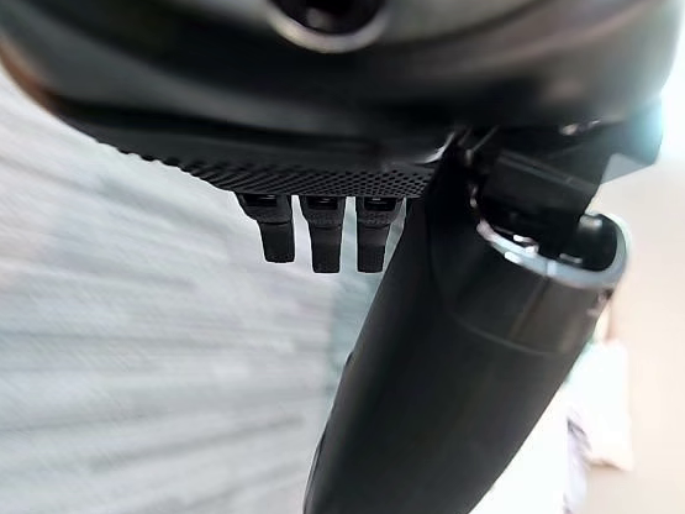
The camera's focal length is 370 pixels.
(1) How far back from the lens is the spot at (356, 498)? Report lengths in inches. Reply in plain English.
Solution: The z-distance from the camera to the spot at (356, 498) is 2.9 inches.
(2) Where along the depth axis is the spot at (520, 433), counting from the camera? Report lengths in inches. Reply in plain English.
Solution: In this image, the depth of the spot at (520, 433) is roughly 2.5 inches.
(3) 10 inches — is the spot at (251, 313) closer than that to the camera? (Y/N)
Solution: N
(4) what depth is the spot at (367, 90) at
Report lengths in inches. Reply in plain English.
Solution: The spot at (367, 90) sits 2.0 inches from the camera.
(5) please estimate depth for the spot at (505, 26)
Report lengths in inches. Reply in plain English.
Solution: Looking through the camera, the spot at (505, 26) is about 1.7 inches away.
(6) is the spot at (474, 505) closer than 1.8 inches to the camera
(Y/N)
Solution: N
